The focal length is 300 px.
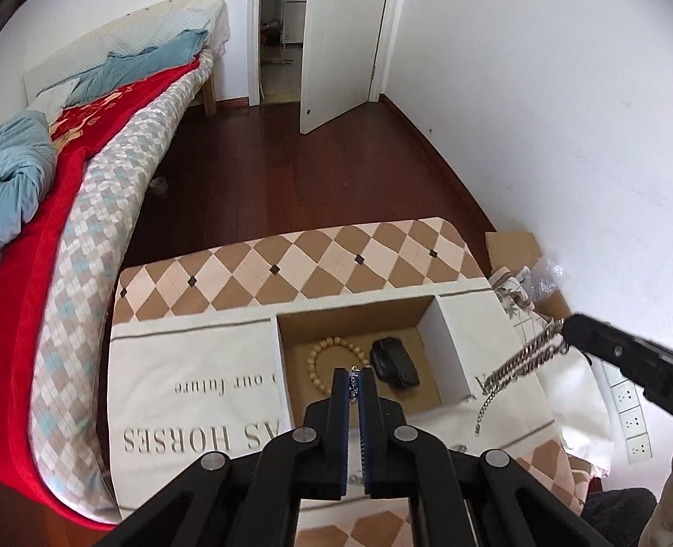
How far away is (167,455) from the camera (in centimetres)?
24.1

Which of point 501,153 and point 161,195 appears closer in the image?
point 501,153

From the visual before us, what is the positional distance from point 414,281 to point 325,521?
329 mm

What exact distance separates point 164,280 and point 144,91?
1.020 metres

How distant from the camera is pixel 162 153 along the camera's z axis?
0.700 m

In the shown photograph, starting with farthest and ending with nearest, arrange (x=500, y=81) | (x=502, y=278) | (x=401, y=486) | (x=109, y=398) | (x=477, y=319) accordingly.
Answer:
(x=500, y=81) > (x=502, y=278) > (x=477, y=319) > (x=109, y=398) > (x=401, y=486)

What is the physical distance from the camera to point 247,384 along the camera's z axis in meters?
0.304

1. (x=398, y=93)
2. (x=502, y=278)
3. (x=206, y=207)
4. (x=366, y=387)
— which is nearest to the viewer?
(x=366, y=387)

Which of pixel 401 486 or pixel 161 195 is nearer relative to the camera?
pixel 401 486

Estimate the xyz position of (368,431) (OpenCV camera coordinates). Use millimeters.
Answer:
(9, 46, 78)

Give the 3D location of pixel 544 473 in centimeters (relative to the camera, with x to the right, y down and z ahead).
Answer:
(26.8, 25.3, 24.3)

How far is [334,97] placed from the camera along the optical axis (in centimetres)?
155.2

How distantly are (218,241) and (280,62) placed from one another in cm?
278.3

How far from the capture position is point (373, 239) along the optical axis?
45.0cm

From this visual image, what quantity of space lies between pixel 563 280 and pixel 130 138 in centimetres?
132.1

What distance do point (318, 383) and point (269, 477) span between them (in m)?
0.258

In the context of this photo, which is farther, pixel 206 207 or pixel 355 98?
pixel 355 98

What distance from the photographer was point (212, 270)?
1.288 ft

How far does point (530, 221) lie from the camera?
2.823ft

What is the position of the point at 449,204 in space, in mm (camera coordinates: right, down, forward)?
(514, -325, 1262)

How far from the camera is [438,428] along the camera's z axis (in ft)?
0.937

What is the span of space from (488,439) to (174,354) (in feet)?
1.309

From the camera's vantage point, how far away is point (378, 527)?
216 millimetres
